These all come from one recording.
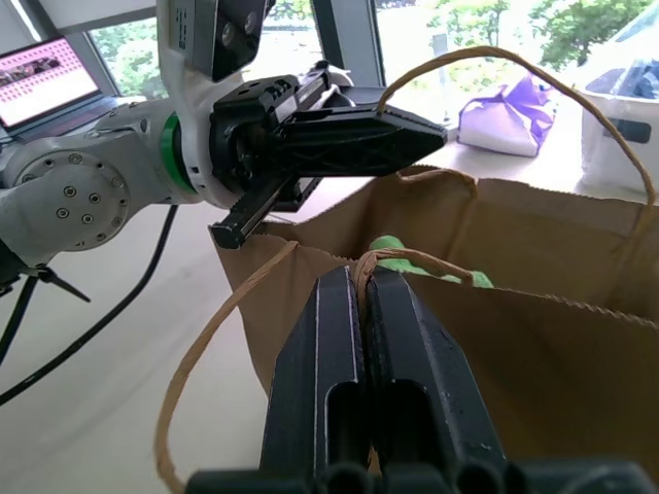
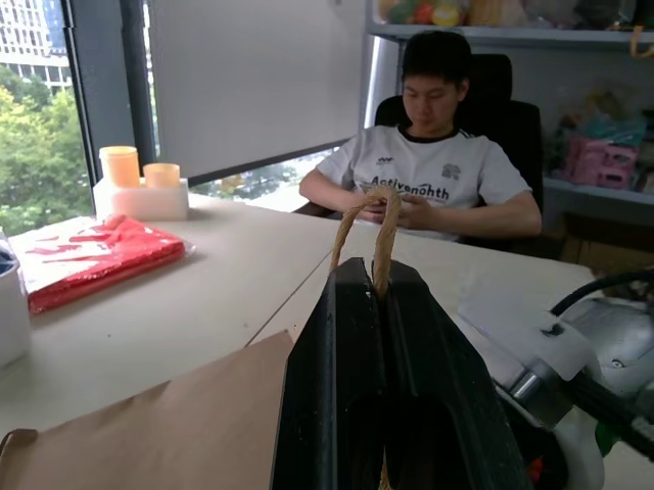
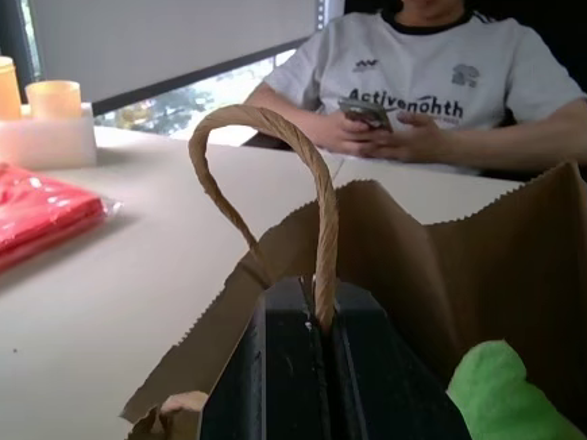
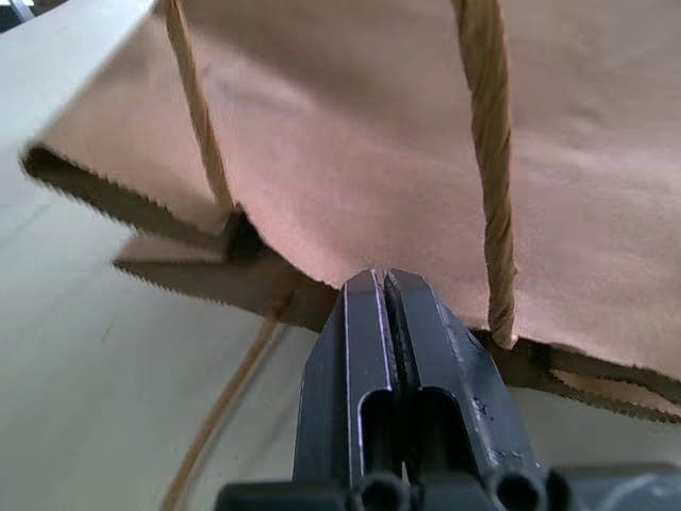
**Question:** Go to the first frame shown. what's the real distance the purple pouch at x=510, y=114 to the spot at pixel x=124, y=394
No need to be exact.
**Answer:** 19 in.

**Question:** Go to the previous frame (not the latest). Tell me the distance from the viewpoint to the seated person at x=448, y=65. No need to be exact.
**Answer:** 39 in.

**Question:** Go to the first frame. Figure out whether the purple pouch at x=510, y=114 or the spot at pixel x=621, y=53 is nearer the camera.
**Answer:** The spot at pixel x=621, y=53.

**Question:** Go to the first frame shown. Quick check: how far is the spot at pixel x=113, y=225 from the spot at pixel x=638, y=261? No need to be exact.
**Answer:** 11 in.

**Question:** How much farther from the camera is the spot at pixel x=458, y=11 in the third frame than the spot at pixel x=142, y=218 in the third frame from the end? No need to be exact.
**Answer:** 13 in.

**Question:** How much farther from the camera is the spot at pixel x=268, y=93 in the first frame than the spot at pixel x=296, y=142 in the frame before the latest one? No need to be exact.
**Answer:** 3 in.

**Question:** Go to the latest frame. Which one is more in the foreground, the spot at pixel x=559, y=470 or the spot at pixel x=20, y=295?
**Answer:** The spot at pixel x=559, y=470.

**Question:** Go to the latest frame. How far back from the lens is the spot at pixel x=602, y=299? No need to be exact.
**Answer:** 4 in.

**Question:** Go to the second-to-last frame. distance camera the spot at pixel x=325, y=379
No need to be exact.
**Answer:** 3 in.

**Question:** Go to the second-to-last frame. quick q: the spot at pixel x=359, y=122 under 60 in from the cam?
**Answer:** Yes.

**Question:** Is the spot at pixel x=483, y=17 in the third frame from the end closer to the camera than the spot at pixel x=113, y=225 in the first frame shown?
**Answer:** No.

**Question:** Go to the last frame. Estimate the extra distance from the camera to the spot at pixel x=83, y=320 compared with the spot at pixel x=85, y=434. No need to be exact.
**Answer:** 1 in.

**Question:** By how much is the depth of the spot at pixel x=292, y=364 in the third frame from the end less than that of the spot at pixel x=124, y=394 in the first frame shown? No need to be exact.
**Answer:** 10 in.

